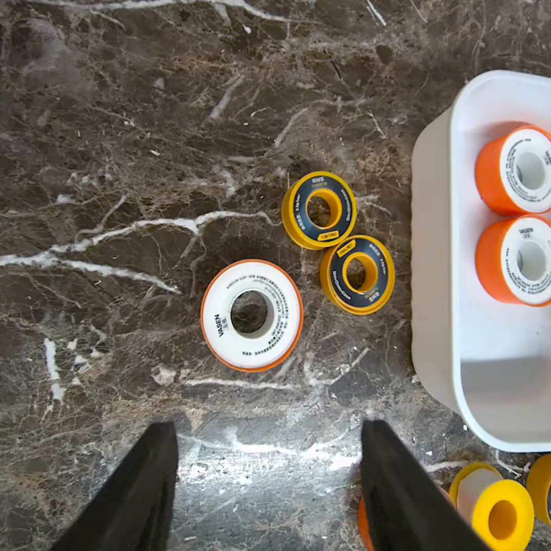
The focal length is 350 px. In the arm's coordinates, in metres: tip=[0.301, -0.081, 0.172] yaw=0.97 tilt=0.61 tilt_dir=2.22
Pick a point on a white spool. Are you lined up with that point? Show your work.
White spool: pixel (255, 350)
Going straight down, the gripper lands at: (221, 345)
Error right in the image ≈ 0.023 m
Error up in the image ≈ -0.004 m
Image right, in the arm's axes = (cos(yaw), sin(yaw)) = (cos(0.97), sin(0.97)) = (0.565, 0.825)
Image up, in the arm's axes = (-sin(yaw), cos(yaw)) = (-0.825, 0.565)
Move = error right · image right + error up · image up = 0.023 · (0.565, 0.825) + (-0.004) · (-0.825, 0.565) = (0.016, 0.017) m
New position = tip + move = (0.301, -0.081) + (0.016, 0.017) = (0.317, -0.064) m
Length of the move = √(0.016² + 0.017²) = 0.023 m
Lined up (within 0.02 m)? 0.023 ≥ 0.02, so no
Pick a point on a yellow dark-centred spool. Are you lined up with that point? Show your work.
Yellow dark-centred spool: pixel (323, 185)
Going straight down, the gripper lands at: (221, 345)
Error right in the image ≈ 0.076 m
Error up in the image ≈ 0.108 m
Image right, in the arm's axes = (cos(yaw), sin(yaw)) = (cos(0.97), sin(0.97)) = (0.565, 0.825)
Image up, in the arm's axes = (-sin(yaw), cos(yaw)) = (-0.825, 0.565)
Move = error right · image right + error up · image up = 0.076 · (0.565, 0.825) + 0.108 · (-0.825, 0.565) = (-0.046, 0.124) m
New position = tip + move = (0.301, -0.081) + (-0.046, 0.124) = (0.255, 0.043) m
Length of the move = √((-0.046)² + 0.124²) = 0.132 m
Lined up (within 0.02 m)? 0.132 ≥ 0.02, so no
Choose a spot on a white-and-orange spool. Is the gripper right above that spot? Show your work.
White-and-orange spool: pixel (522, 161)
Going straight down, the gripper lands at: (221, 345)
Error right in the image ≈ 0.258 m
Error up in the image ≈ 0.135 m
Image right, in the arm's axes = (cos(yaw), sin(yaw)) = (cos(0.97), sin(0.97)) = (0.565, 0.825)
Image up, in the arm's axes = (-sin(yaw), cos(yaw)) = (-0.825, 0.565)
Move = error right · image right + error up · image up = 0.258 · (0.565, 0.825) + 0.135 · (-0.825, 0.565) = (0.034, 0.289) m
New position = tip + move = (0.301, -0.081) + (0.034, 0.289) = (0.335, 0.208) m
Length of the move = √(0.034² + 0.289²) = 0.291 m
Lined up (within 0.02 m)? 0.291 ≥ 0.02, so no
